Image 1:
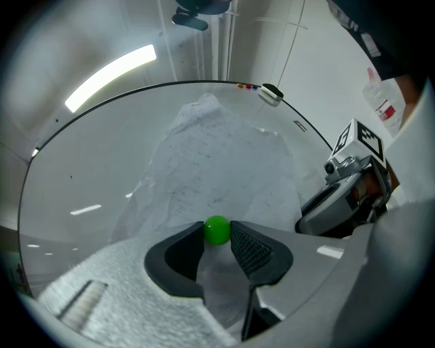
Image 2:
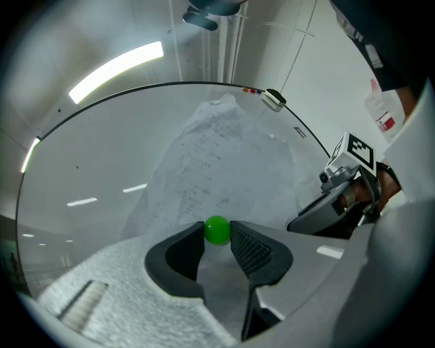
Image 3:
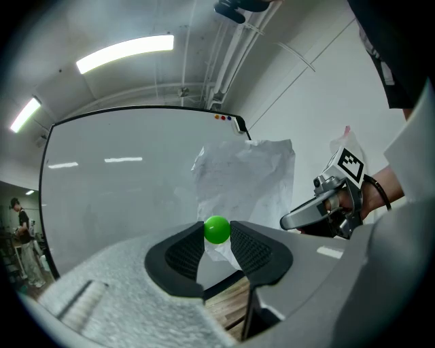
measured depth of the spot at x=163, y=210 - 32.9 centimeters
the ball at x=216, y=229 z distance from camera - 9.6 centimeters
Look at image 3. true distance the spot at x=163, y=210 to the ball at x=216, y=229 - 31.4 centimeters
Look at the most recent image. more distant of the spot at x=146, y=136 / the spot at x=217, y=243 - the spot at x=146, y=136
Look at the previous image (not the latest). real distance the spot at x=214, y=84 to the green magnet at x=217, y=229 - 51.6 centimeters
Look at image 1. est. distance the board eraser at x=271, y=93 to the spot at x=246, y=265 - 61.1 centimeters
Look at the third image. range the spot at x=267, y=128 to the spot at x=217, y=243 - 176.0 centimeters
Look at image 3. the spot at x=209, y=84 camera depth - 170.6 centimeters
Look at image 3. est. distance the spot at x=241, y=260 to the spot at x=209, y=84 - 248.7 centimeters
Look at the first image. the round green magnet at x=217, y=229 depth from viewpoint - 9.7 centimeters
